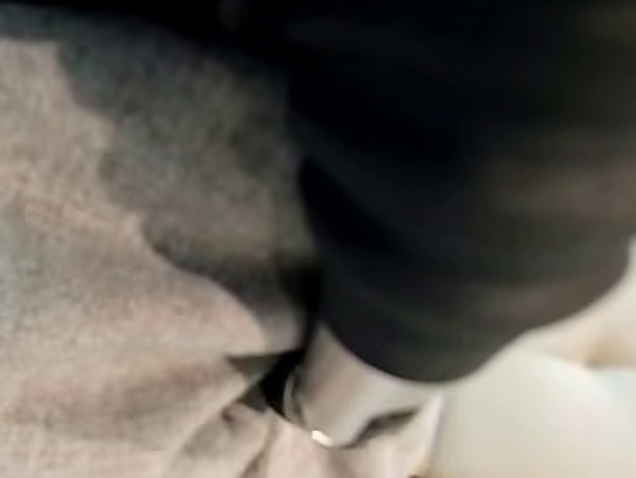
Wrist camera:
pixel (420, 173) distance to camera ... 6.1 centimetres
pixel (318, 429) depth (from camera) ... 9.7 centimetres
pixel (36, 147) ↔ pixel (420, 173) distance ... 5.2 centimetres
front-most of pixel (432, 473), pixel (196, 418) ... pixel (196, 418)
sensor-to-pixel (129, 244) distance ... 7.1 centimetres
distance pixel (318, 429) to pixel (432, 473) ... 84.0 centimetres
